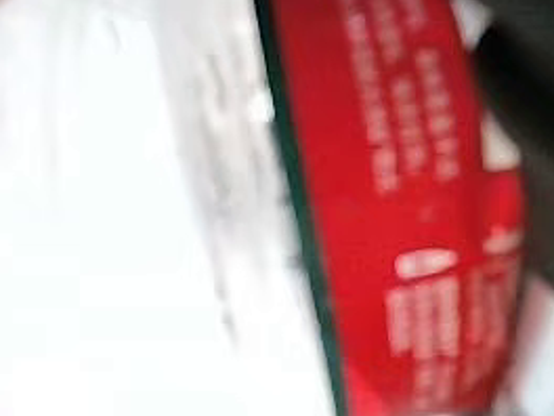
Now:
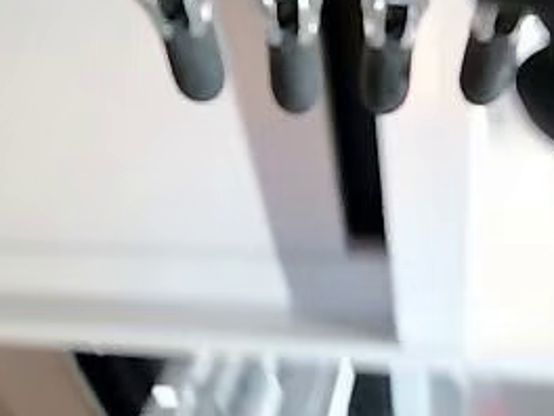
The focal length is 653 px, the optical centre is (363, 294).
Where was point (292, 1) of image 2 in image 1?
moved
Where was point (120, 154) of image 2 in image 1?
out of view
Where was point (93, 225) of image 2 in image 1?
out of view
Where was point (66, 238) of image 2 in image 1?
out of view
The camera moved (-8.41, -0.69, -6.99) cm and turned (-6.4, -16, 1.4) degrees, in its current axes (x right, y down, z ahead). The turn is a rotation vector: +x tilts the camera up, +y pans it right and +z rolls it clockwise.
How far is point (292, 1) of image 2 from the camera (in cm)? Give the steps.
Same point in image 1: it moved, so can't triangulate
Depth ~ 13.5 cm
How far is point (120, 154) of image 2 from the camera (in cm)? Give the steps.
Same point in image 1: out of view, so can't triangulate
Depth ~ 36.4 cm
